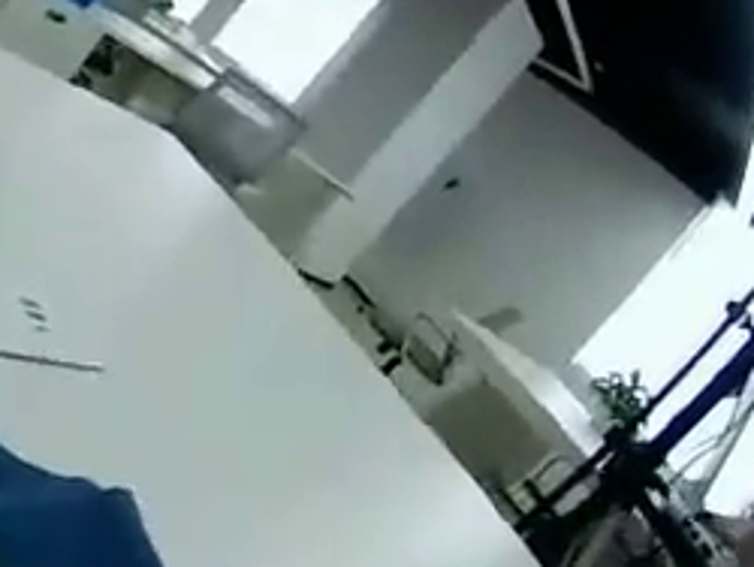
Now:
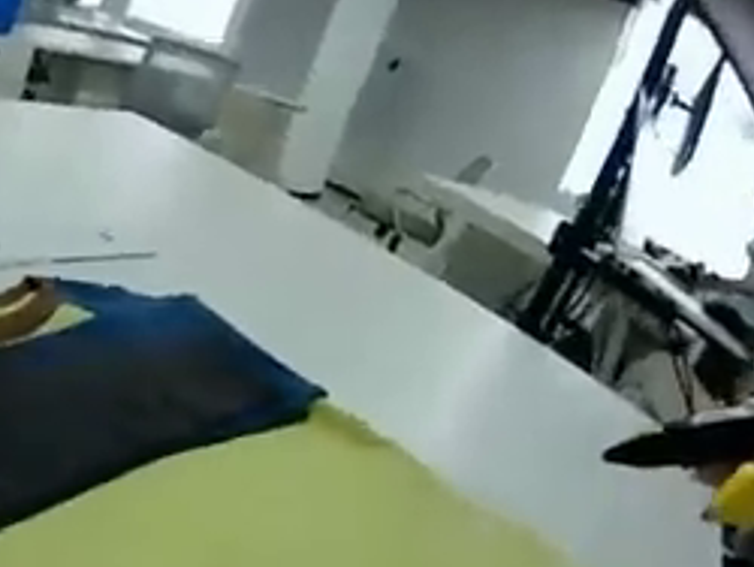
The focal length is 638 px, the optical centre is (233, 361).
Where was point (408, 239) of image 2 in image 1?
[411, 367]
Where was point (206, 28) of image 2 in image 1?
[283, 84]
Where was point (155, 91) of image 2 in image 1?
[208, 124]
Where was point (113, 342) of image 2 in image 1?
out of view
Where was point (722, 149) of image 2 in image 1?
hidden
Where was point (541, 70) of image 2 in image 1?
[595, 240]
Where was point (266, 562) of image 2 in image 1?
out of view
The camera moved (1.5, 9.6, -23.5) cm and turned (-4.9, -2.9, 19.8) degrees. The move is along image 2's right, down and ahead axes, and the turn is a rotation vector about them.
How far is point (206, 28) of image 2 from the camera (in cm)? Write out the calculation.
In image 1: (283, 84)
Lens distortion: too large to triangulate
Depth by eye ≈ 528.6 cm
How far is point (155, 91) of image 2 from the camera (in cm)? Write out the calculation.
In image 1: (208, 124)
Lens distortion: too large to triangulate
Depth by eye ≈ 267.1 cm
